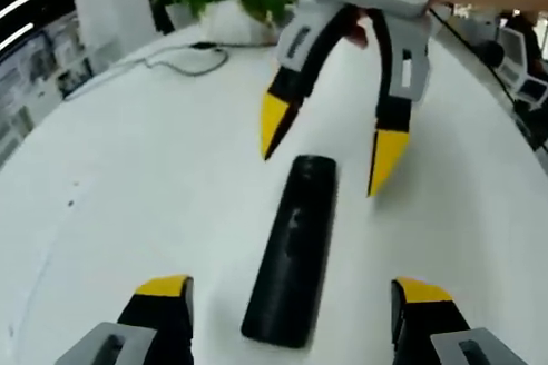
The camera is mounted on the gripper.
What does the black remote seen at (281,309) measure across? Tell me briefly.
That'd be about 4.0 centimeters.

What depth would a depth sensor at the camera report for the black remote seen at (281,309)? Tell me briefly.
About 11.8 centimeters from the camera.

